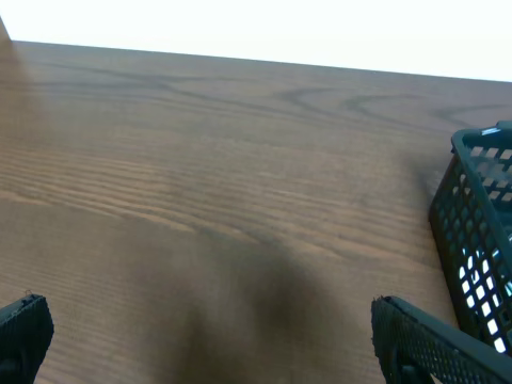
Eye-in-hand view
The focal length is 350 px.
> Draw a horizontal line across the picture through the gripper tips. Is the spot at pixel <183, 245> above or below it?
The spot at pixel <183, 245> appears above the gripper tips in the picture.
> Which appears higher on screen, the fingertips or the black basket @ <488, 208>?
In the image, the black basket @ <488, 208> appears higher than the fingertips.
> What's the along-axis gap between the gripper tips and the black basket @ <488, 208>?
Approx. 0.14 m.
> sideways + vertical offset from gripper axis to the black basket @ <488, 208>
The gripper should go 0.20 m right and 0.04 m down.
